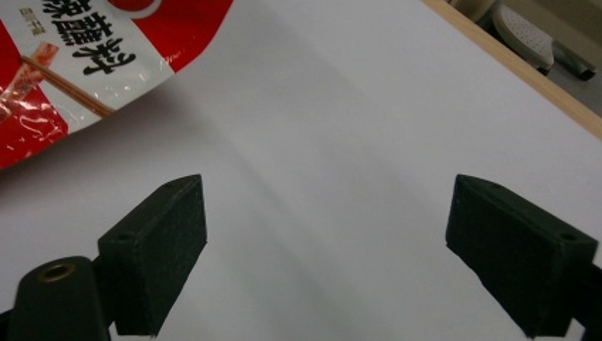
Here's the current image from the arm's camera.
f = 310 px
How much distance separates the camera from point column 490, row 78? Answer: 31.1 cm
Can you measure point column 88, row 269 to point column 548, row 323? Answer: 9.7 cm
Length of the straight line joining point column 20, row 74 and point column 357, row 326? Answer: 20.9 cm
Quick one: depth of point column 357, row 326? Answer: 16.0 cm
